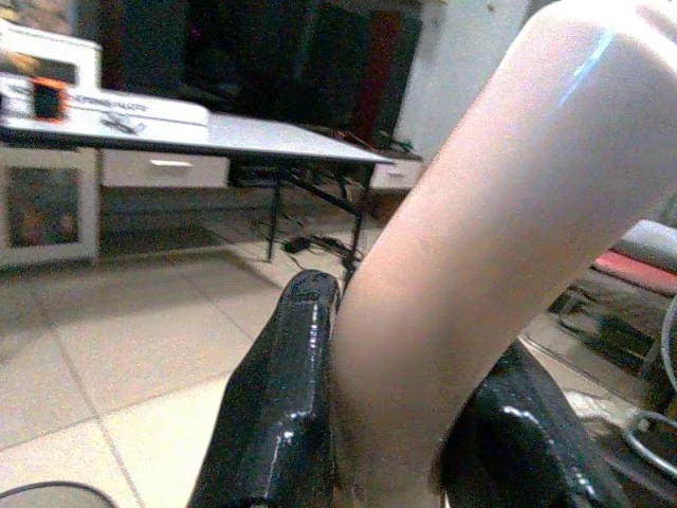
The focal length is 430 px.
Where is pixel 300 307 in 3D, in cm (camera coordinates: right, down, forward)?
(-0.6, 1.0, 7.4)

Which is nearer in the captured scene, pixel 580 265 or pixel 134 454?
pixel 580 265

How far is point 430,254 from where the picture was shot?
0.057m

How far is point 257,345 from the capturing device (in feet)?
0.225

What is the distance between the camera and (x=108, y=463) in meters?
0.883

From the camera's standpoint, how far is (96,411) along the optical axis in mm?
990

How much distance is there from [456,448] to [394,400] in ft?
0.042

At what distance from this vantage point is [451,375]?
0.192 ft

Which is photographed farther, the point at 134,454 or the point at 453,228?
the point at 134,454

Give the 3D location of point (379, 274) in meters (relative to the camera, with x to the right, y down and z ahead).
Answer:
(0.006, 0.004, 0.062)

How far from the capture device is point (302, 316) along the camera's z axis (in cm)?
7.1

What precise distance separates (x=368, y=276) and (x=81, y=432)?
3.643ft

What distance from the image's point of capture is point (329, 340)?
0.069 m

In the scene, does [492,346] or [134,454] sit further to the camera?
[134,454]

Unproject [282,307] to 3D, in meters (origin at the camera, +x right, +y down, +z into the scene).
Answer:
(-0.010, 0.010, 0.076)

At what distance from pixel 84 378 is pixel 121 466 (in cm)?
29.8

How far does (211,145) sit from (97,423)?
677 mm

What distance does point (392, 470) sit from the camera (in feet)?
0.217

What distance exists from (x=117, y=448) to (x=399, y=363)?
106.3 cm

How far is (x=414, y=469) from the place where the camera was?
0.216 feet
